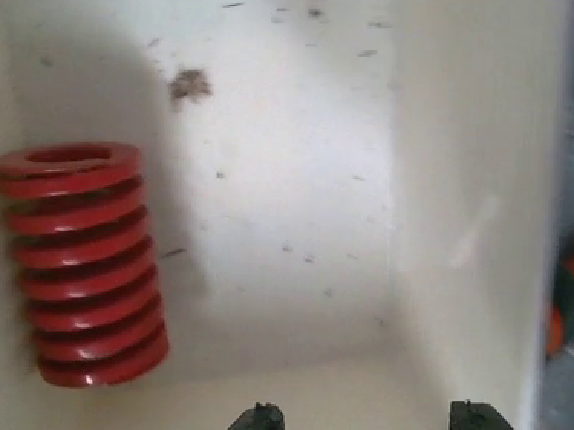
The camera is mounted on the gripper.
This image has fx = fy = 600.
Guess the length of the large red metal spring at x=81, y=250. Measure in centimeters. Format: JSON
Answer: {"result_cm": 5.5}
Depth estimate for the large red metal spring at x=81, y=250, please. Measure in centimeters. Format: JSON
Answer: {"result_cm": 12.5}
